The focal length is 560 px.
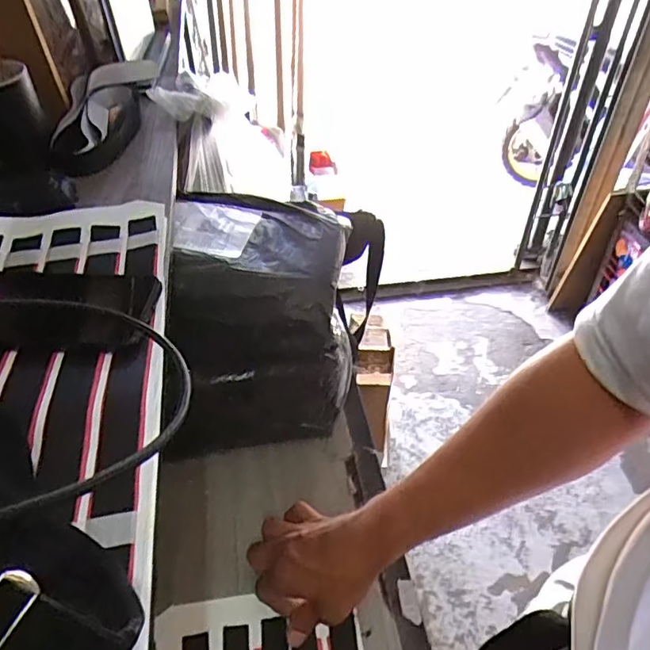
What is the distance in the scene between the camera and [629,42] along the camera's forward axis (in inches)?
56.44

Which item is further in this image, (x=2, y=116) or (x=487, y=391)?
(x=487, y=391)

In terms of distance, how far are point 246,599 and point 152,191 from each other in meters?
0.424

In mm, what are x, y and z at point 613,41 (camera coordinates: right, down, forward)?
(849, -833, 1637)

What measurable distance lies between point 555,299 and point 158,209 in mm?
1787

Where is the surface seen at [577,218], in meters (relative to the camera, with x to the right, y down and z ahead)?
(0.854, -0.361, 1.884)

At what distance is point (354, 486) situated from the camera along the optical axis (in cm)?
66.2

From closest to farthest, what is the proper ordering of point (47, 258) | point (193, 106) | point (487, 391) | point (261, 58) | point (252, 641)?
point (47, 258), point (252, 641), point (193, 106), point (261, 58), point (487, 391)

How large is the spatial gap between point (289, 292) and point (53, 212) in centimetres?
24.1

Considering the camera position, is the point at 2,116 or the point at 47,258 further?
the point at 2,116

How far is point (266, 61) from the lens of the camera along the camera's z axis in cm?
132.2

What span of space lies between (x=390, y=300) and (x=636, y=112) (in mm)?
963

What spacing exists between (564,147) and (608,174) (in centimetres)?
17.8

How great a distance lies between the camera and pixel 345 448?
701mm

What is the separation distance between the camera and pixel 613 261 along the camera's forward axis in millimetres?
1641

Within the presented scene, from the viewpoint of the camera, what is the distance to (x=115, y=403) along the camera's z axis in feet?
1.285

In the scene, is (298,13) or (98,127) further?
(298,13)

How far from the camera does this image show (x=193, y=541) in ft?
1.960

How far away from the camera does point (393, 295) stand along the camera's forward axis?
2.084 m

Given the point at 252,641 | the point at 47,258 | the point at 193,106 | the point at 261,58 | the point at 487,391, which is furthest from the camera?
the point at 487,391

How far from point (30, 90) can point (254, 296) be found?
334mm

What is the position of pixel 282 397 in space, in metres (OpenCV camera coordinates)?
(-0.049, 0.083, 0.638)

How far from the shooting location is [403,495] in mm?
460
